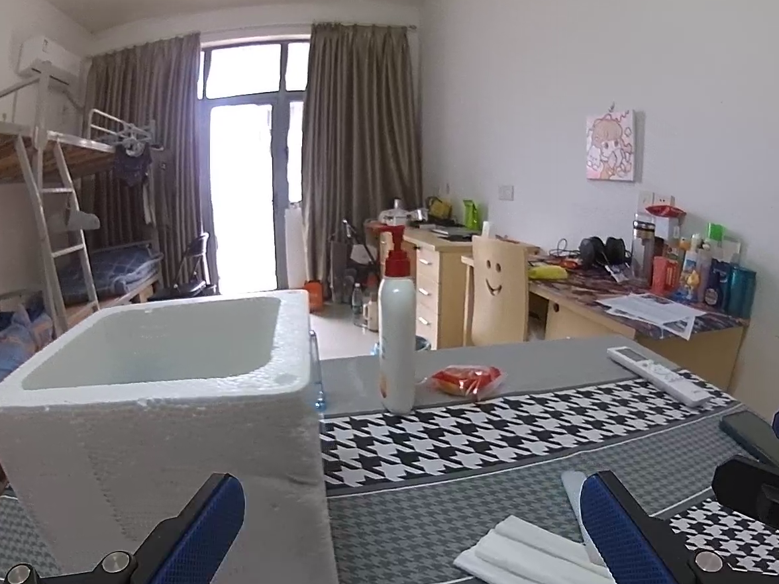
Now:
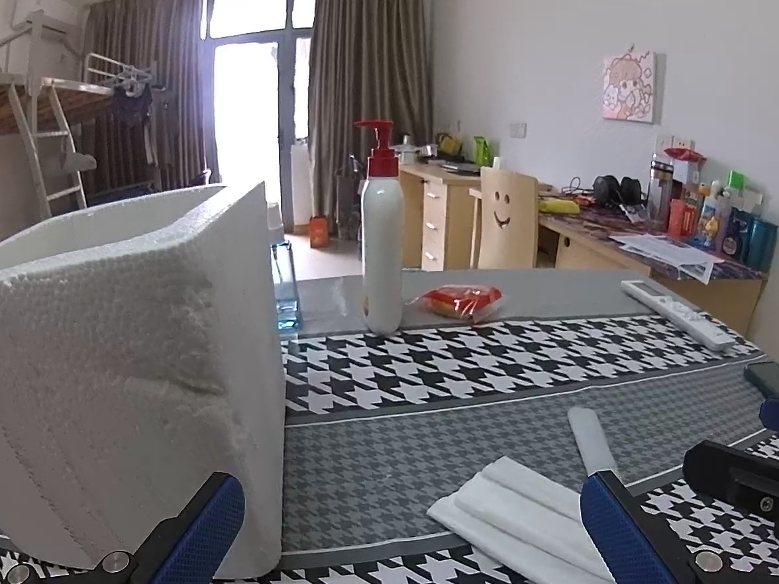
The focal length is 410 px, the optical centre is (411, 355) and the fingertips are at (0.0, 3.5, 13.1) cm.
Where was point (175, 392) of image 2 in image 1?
[284, 485]
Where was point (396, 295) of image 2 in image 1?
[410, 379]
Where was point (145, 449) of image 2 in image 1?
[253, 525]
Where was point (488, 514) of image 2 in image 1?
[502, 561]
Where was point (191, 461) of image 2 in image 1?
[292, 532]
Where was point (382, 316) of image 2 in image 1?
[398, 398]
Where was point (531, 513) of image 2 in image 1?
[536, 558]
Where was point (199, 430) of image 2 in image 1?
[300, 511]
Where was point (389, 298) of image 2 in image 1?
[404, 383]
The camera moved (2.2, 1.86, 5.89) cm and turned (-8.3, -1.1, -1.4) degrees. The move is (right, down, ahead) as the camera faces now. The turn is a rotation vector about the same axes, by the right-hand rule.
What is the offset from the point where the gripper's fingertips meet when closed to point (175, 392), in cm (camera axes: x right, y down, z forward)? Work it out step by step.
Match in image 1: (284, 485)
Lens distortion: too large to triangulate
Estimated depth ≈ 11.1 cm
Right of the camera ≈ -7.3 cm
Down from the camera ≈ 1.1 cm
From the fingertips = (right, down, depth) − fingertips = (-7.3, 1.1, 11.1) − (0.0, 3.5, 13.1) = (-7.3, -2.4, -2.0) cm
Between the fingers? no
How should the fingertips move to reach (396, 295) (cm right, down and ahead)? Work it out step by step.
Match in image 1: (410, 379)
Lens distortion: small
With the camera's turn undone = (410, 379) rotated by (8.3, 1.1, 1.4) degrees = (418, 320)
Parallax in y = 320 − 295 = 25 px
Pixels from centre = 320 − 355 = -35 px
Depth = (focal length × move down − pixels from centre × move ahead) / parallax = (410 × 1.86 − (-35) × 5.89) / 25 = (762.6 − (-206.15)) / 25 = 968.75 / 25 = 38.8 cm
Right of the camera = (x − centre x) × depth / focal length = (396 − 411) × 38.8 / 410 = -1.4 cm
Down from the camera = (y − centre y) × depth / focal length = (295 − 355) × 38.8 / 410 = -5.7 cm
From the fingertips = (right, down, depth) − fingertips = (-1.4, -5.7, 38.8) − (0.0, 3.5, 13.1) = (-1.4, -9.2, 25.7) cm
Between the fingers? no
